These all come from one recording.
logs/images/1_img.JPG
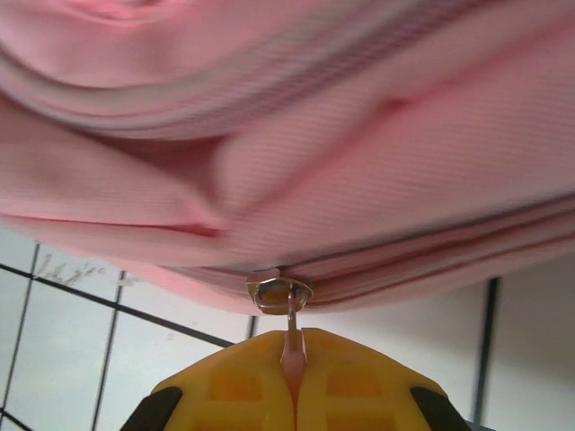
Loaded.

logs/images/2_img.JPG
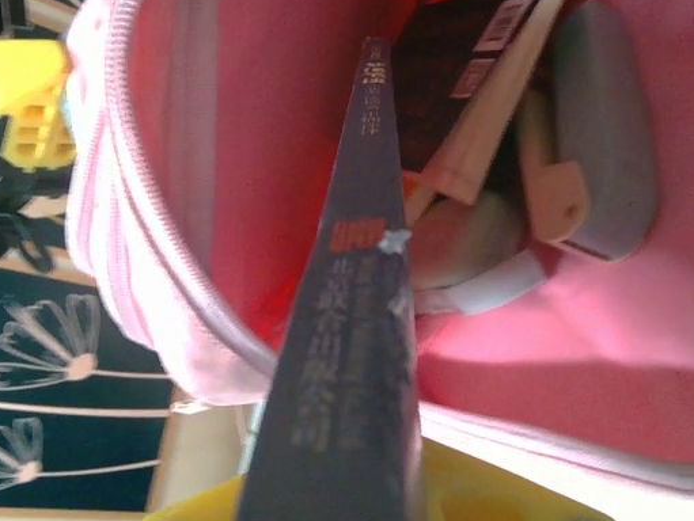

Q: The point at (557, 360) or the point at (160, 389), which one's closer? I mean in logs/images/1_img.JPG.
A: point at (160, 389)
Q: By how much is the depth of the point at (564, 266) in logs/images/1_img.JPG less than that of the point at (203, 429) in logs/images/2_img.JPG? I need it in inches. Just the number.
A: 27.4
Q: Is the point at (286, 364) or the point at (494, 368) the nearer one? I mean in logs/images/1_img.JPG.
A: point at (286, 364)
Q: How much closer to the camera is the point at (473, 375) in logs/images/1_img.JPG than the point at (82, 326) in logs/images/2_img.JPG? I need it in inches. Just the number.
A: 25.2
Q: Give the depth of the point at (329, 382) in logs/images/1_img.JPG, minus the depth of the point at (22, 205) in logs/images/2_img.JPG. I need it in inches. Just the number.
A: -9.6
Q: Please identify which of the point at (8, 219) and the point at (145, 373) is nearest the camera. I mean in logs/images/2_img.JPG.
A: point at (8, 219)
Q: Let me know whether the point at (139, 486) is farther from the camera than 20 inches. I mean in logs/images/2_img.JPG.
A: Yes
